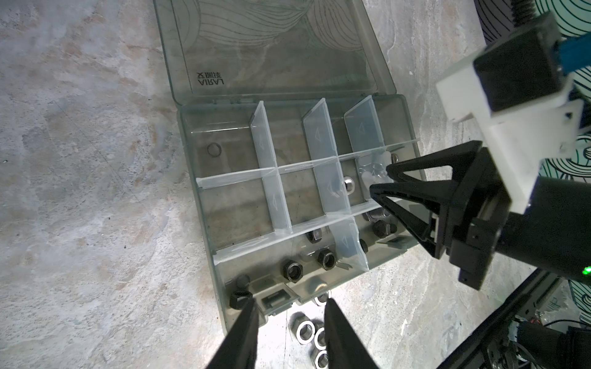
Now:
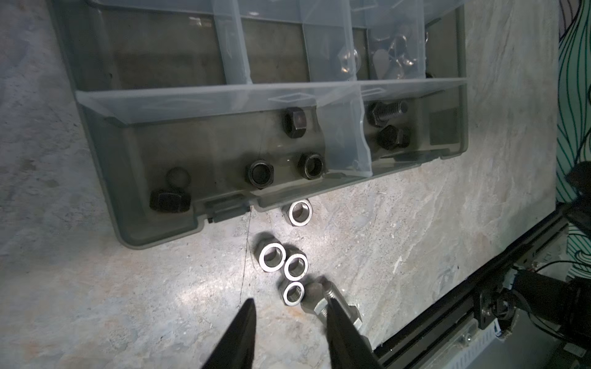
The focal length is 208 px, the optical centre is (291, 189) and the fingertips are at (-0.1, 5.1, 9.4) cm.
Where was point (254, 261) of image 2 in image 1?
[292, 336]
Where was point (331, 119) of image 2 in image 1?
[338, 232]
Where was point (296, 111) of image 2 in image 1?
[315, 230]
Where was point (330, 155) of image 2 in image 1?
[339, 249]
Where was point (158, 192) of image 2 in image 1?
[235, 296]
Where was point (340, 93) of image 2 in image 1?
[342, 220]
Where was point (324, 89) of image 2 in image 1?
[332, 219]
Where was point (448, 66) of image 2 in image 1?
[414, 175]
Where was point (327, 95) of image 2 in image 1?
[334, 221]
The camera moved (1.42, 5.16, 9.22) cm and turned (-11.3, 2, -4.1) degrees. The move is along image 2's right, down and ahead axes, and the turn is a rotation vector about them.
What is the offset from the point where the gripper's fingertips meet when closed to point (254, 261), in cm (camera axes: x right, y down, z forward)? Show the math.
In image 1: (292, 336)
Lens distortion: small
Corrected for the turn = (292, 336) rotated by (11.3, -2, 4.1) degrees = (277, 281)
Disparity in x = 277 − 254 = 23 px
Pixels from centre = 277 − 291 = -14 px
Depth = (focal length × move right − pixels from centre × move ahead) ÷ disparity = (208 × 1.42 − (-14) × 9.22) ÷ 23 = (295.36 − (-129.08)) ÷ 23 = 424.44 ÷ 23 = 18.5 cm
Right of the camera ≈ -3.3 cm
Down from the camera ≈ 6.0 cm
From the fingertips = (right, down, depth) − fingertips = (-3.3, 6.0, 18.5) − (-0.1, 5.1, 9.4) = (-3.2, 0.9, 9.1) cm
Between the fingers? no
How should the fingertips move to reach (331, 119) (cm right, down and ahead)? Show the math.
In image 1: (338, 232)
Lens distortion: small, but non-square pixels can throw off triangulation
Depth by eye ≈ 17.1 cm
Right of the camera ≈ 3.3 cm
Down from the camera ≈ -5.4 cm
From the fingertips = (right, down, depth) − fingertips = (3.3, -5.4, 17.1) − (-0.1, 5.1, 9.4) = (3.4, -10.5, 7.7) cm
Between the fingers? no
